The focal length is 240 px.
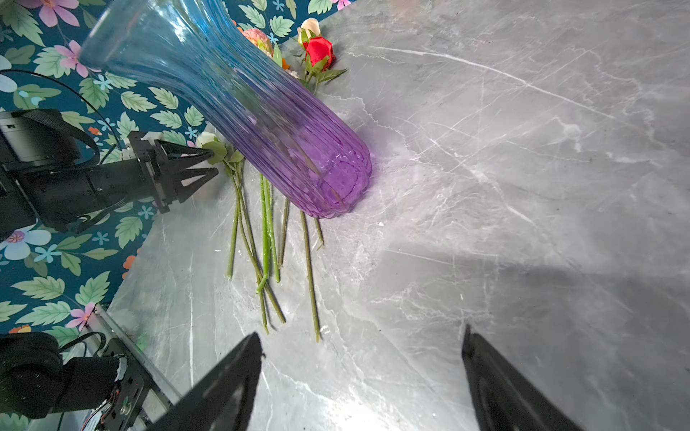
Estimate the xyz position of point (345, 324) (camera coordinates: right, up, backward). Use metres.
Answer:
(-0.014, -0.104, -0.230)

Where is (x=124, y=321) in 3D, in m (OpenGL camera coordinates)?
(-0.465, -0.208, -0.473)

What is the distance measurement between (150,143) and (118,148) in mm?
410

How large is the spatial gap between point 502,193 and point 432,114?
0.122m

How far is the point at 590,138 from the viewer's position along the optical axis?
18.6cm

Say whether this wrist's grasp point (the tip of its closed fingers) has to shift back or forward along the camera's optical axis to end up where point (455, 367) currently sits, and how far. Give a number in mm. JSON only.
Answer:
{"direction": "forward", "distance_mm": 78}

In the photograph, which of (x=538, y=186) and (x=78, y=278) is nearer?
(x=538, y=186)

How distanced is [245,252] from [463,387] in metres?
0.314

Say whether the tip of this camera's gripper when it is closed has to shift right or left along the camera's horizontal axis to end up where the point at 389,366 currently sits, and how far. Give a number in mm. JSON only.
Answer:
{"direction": "right", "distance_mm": 24}

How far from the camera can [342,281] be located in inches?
9.89

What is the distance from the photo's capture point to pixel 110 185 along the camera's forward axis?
1.084ft

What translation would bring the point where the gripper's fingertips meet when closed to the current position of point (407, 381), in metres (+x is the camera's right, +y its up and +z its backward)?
(0.036, -0.074, -0.090)

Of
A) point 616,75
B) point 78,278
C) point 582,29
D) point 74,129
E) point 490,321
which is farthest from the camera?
point 78,278

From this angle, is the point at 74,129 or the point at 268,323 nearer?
the point at 268,323

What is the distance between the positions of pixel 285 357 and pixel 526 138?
0.997 ft

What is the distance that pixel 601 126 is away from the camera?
0.609 feet

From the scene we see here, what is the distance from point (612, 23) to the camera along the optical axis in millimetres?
214

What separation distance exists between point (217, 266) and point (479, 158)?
1.291ft

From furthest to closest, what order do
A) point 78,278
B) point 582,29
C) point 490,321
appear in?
1. point 78,278
2. point 582,29
3. point 490,321

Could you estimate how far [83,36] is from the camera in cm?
56.6

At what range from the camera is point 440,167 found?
0.245 meters

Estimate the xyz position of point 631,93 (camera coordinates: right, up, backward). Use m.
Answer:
(0.207, 0.083, -0.184)

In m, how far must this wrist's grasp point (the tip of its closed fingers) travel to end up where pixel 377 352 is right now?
0.128

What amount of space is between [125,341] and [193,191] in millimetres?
291

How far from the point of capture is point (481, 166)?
223mm

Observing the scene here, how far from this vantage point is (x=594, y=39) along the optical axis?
0.216 m

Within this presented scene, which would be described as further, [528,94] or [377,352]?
[528,94]
